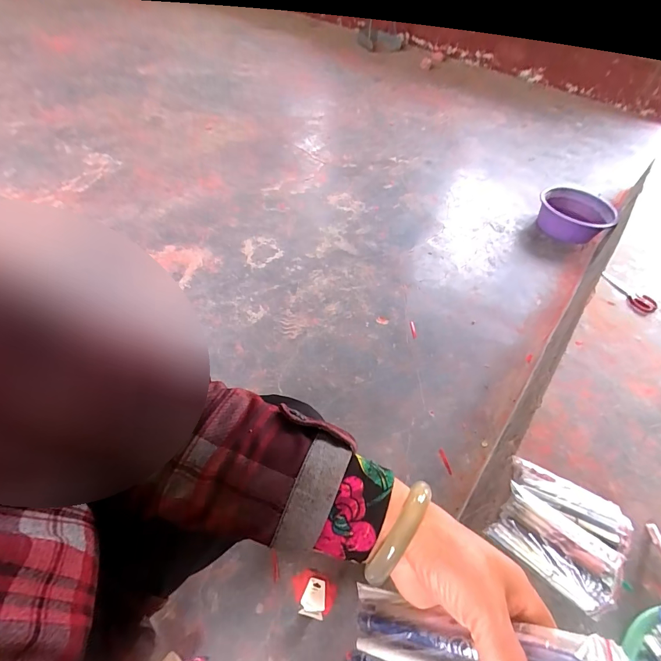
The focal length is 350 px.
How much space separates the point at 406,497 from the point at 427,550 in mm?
34

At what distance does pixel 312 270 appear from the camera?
3.789ft

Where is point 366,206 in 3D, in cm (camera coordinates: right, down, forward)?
(14.5, -49.5, 140.8)

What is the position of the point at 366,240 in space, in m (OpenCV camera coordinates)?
(0.130, -0.322, 1.265)

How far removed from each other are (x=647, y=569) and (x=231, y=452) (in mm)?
697

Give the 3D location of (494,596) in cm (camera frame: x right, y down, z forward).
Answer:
(9.4, 15.2, 20.2)

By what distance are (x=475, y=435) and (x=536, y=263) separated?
75.6 cm

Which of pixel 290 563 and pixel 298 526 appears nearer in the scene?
pixel 298 526

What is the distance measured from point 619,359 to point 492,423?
12.34 inches

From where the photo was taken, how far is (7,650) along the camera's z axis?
0.165 m

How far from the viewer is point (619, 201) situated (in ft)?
5.039

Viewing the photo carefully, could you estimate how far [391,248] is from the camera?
1.262 meters

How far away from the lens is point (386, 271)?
1180 mm

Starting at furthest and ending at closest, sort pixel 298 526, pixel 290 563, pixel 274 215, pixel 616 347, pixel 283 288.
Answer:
pixel 274 215 > pixel 283 288 > pixel 616 347 > pixel 290 563 > pixel 298 526

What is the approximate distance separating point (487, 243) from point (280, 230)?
2.532 feet

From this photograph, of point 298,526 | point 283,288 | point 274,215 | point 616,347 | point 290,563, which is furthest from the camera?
point 274,215

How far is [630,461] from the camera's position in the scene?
655 mm

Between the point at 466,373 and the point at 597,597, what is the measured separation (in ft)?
1.811

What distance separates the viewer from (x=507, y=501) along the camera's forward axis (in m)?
0.567

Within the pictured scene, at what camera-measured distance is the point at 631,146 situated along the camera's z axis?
6.457 feet

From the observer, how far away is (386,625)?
0.246 metres

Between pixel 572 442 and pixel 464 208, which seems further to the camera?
pixel 464 208
